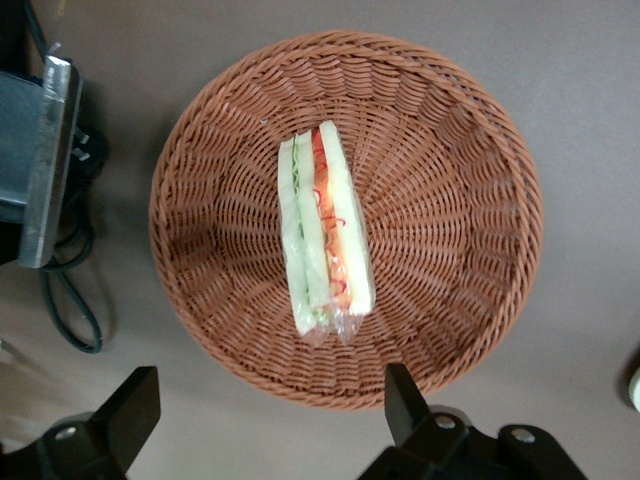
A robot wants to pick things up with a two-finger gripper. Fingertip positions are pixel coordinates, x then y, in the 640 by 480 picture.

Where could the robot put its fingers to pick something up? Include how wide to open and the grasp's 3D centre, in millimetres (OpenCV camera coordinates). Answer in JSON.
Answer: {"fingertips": [[277, 294], [387, 261]], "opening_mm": 74, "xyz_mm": [5, 21, 247]}

